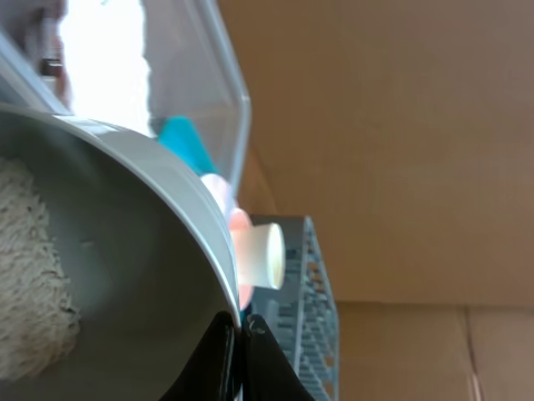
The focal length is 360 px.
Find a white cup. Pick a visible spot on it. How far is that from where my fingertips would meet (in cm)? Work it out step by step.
Where the fingertips would meet: pixel (235, 329), depth ≈ 9.5 cm
White cup: pixel (258, 243), depth ≈ 40.8 cm
Ahead = object depth - fingertip depth = 40.8 - 9.5 = 31.3 cm
Right of the fingertips ≈ 2.3 cm
Down from the fingertips ≈ 1.3 cm
Total distance = sqrt(ahead^2 + right^2 + down^2) = sqrt(31.3^2 + 2.3^2 + 1.3^2) = 31.4 cm
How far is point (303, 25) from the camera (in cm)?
50.3
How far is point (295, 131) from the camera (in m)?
0.651
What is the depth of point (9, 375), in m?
0.135
